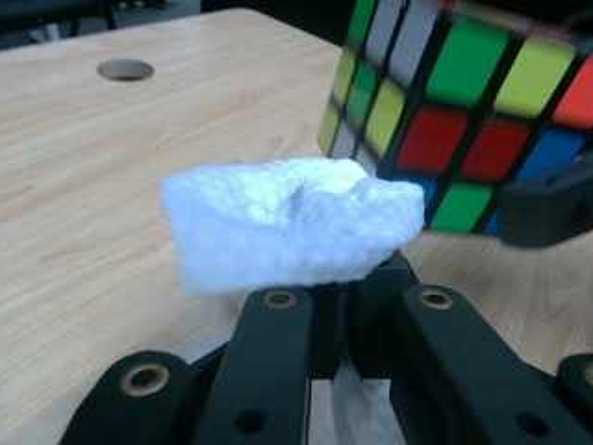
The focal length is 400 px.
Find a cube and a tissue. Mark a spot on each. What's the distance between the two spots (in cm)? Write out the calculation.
Cube: pixel (469, 101), depth: about 9.5 cm
Tissue: pixel (293, 219), depth: about 9.2 cm
Difference across the image: about 5.0 cm
Depth difference = 9.5 - 9.2 = 0.3 cm
Distance = sqrt(difference across the image^2 + depth difference^2) = sqrt(5.0^2 + 0.3^2) = 5.0 cm
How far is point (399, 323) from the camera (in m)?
0.071
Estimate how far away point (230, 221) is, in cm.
8.6
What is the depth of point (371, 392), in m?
0.080
